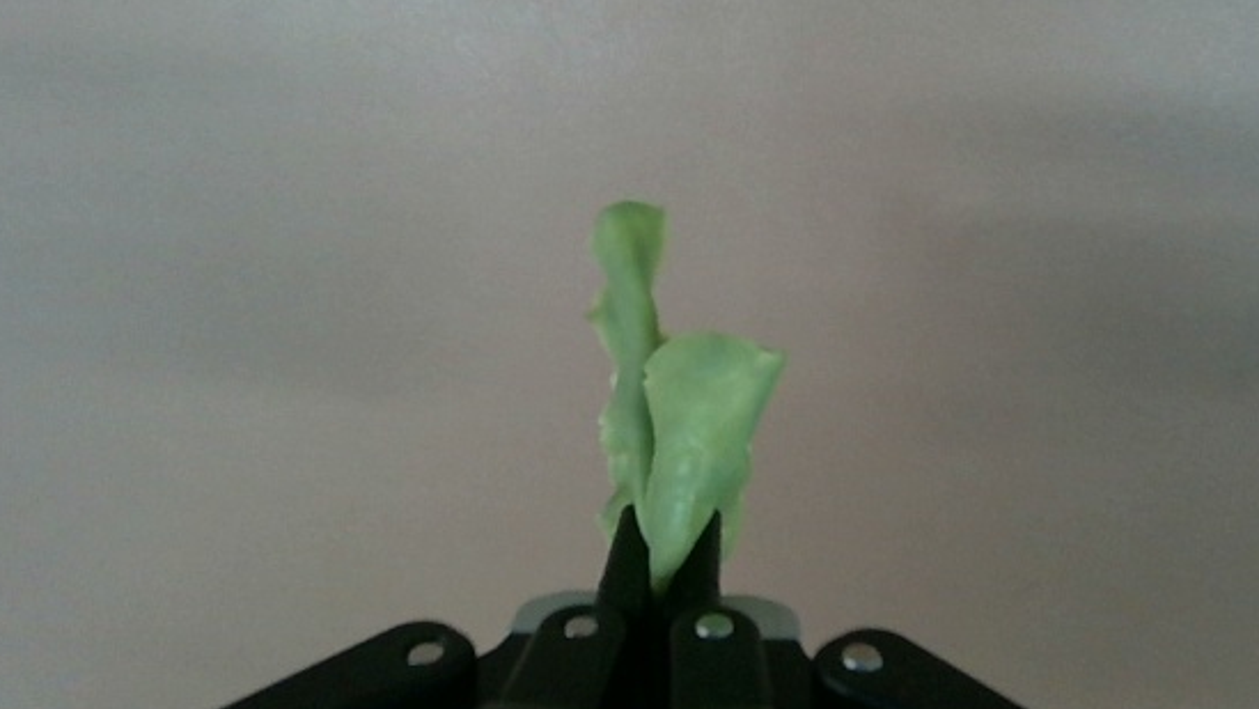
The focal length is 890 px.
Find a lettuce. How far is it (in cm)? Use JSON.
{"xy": [689, 393], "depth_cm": 14.9}
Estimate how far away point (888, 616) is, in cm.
45.1
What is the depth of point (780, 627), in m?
0.132
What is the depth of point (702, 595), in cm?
13.0
